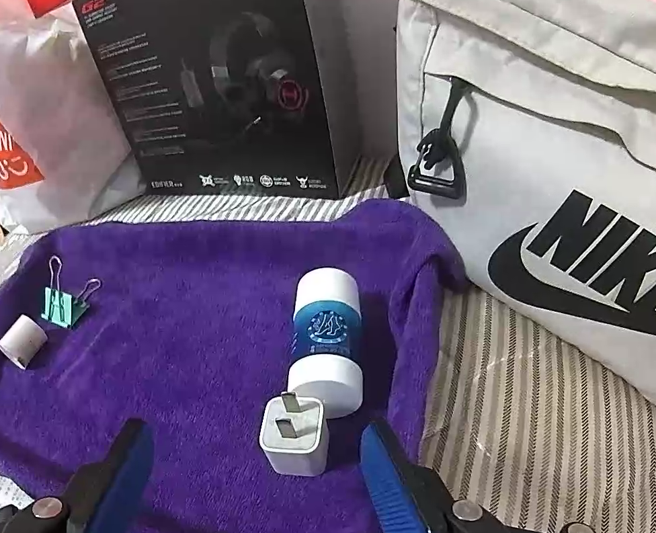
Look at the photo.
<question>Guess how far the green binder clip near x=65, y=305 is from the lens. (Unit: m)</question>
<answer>0.269 meters</answer>
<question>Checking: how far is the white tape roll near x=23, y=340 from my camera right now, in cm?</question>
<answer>23.7 centimeters</answer>
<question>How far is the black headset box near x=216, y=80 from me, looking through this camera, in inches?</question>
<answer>12.1 inches</answer>
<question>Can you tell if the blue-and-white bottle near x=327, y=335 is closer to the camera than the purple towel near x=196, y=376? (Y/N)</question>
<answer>Y</answer>
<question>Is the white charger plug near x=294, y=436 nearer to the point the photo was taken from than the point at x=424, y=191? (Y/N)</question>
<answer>Y</answer>
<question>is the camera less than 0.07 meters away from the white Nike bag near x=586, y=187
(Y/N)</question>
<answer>N</answer>
